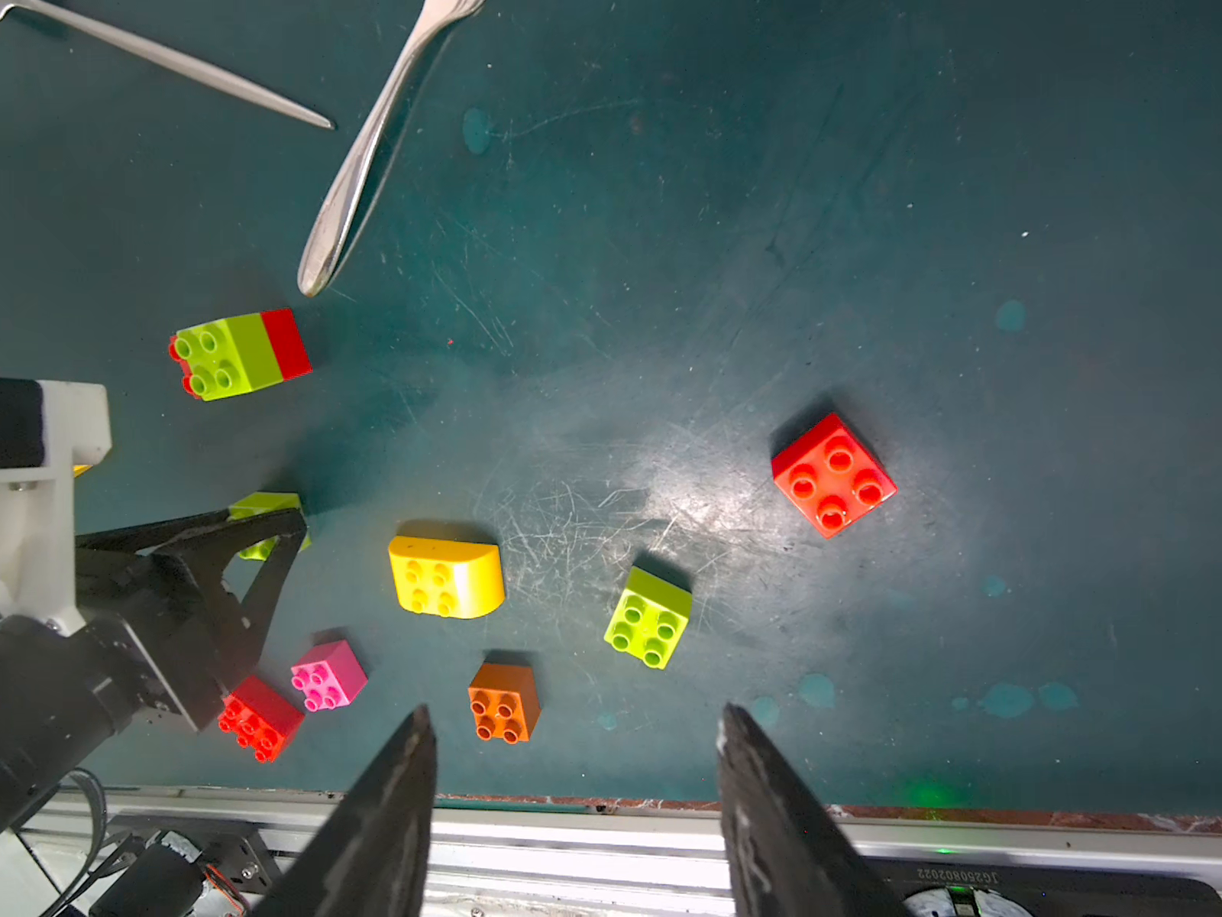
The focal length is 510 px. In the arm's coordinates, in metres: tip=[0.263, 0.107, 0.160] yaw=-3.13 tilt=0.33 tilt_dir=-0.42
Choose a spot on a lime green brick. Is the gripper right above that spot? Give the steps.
Lime green brick: at (651, 619)
Going straight down, the gripper lands at: (666, 464)
Error right in the picture ≈ -0.001 m
Error up in the picture ≈ -0.065 m
Picture right, in the arm's axes = (cos(yaw), sin(yaw)) = (cos(-3.13), sin(-3.13)) = (-1.000, -0.012)
Picture up, in the arm's axes = (-sin(yaw), cos(yaw)) = (0.012, -1.000)
Move = error right × picture right + error up × picture up = -0.001 × (-1.000, -0.012) + (-0.065) × (0.012, -1.000) = (0.000, 0.065) m
Goal = tip + move = (0.263, 0.107) + (0.000, 0.065) = (0.263, 0.172) m
Length of the move = √(0.000² + 0.065²) = 0.065 m
Lined up (within 0.02 m)? 0.065 ≥ 0.02, so no
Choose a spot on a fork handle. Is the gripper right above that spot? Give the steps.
Fork handle: at (162, 55)
Going straight down, the gripper lands at: (666, 464)
Error right in the picture ≈ -0.241 m
Error up in the picture ≈ 0.164 m
Picture right, in the arm's axes = (cos(yaw), sin(yaw)) = (cos(-3.13), sin(-3.13)) = (-1.000, -0.012)
Picture up, in the arm's axes = (-sin(yaw), cos(yaw)) = (0.012, -1.000)
Move = error right × picture right + error up × picture up = -0.241 × (-1.000, -0.012) + 0.164 × (0.012, -1.000) = (0.243, -0.161) m
Goal = tip + move = (0.263, 0.107) + (0.243, -0.161) = (0.506, -0.054) m
Length of the move = √(0.243² + (-0.161)²) = 0.291 m
Lined up (within 0.02 m)? 0.291 ≥ 0.02, so no
